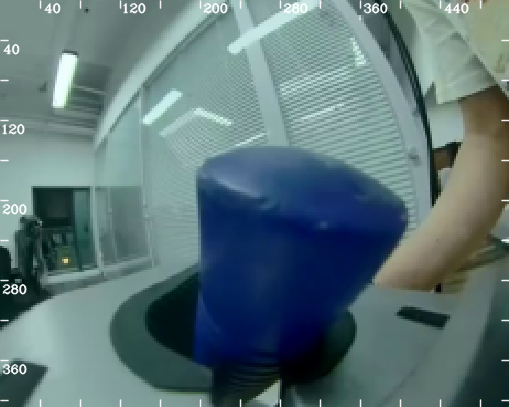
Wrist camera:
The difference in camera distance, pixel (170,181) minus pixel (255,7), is 0.55 m.
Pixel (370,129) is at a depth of 0.55 m.
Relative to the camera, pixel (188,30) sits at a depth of 0.91 m.
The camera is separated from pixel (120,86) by 1.75 m.
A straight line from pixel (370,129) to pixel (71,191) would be 4.80 m long.
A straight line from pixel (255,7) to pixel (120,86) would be 2.33 m long.
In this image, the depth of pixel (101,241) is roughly 2.72 m.
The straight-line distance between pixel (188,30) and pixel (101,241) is 3.76 m.
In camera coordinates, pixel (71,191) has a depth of 2.65 m.
